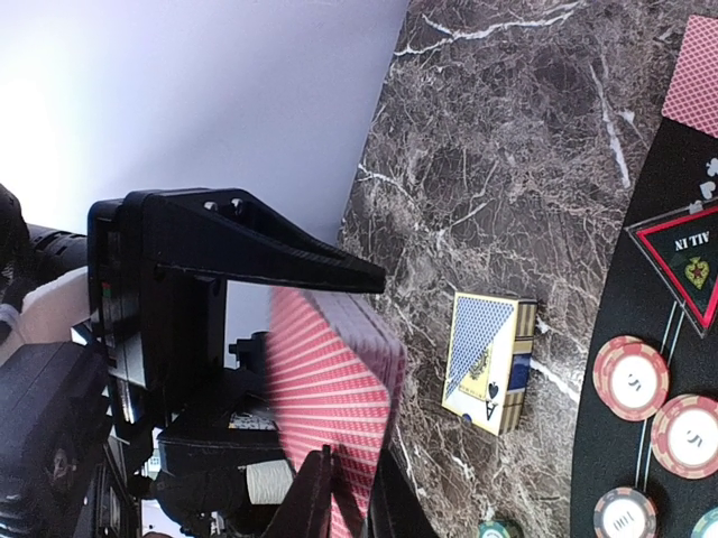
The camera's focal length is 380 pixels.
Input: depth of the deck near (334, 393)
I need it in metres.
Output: I'd say 0.095 metres.
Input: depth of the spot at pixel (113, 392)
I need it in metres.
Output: I'd say 0.126 metres.
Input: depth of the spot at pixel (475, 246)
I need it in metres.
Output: I'd say 0.291 metres.
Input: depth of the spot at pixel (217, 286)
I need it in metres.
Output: I'd say 0.169 metres.
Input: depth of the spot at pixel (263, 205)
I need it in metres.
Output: I'd say 0.156 metres.
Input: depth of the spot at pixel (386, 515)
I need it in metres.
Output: I'd say 0.062 metres.
